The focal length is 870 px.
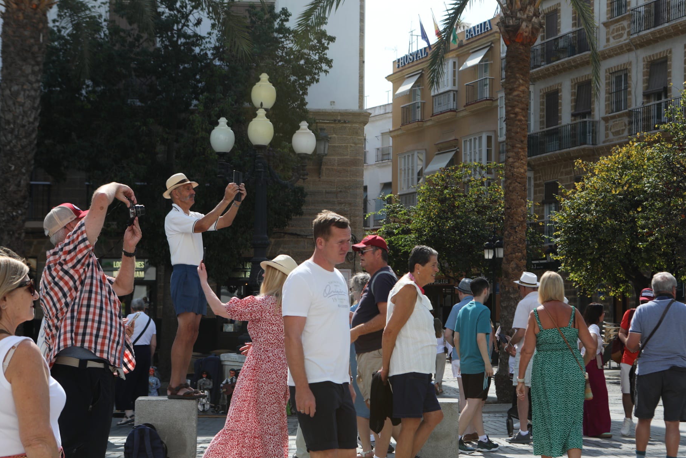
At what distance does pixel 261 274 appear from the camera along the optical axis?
13.1 metres

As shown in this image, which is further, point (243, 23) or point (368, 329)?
point (243, 23)

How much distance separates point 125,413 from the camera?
1267cm

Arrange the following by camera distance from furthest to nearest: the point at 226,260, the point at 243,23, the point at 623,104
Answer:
the point at 623,104 > the point at 226,260 > the point at 243,23

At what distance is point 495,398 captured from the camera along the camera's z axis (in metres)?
16.6

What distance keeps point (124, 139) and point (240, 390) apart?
14.0 m

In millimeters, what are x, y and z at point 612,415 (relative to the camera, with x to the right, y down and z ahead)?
(4355, 3015, 14042)

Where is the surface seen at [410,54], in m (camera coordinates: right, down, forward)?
(3.58, -9.23, 46.19)

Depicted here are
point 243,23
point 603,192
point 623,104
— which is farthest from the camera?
point 623,104

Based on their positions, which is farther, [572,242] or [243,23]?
[572,242]

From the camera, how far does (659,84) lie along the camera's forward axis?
2904cm

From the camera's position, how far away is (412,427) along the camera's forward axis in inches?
259

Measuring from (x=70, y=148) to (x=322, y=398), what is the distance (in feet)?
54.2

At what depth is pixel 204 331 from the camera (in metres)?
23.7

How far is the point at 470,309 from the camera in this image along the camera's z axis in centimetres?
953

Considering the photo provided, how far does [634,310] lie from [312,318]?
6.57 meters

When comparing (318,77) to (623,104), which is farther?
(623,104)

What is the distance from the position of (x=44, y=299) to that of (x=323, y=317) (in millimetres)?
1619

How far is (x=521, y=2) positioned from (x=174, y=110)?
919 centimetres

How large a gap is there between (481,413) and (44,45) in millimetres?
9544

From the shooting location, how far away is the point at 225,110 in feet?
65.8

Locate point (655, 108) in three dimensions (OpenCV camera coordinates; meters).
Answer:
(10.27, -3.94, 28.57)

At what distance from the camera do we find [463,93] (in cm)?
4052
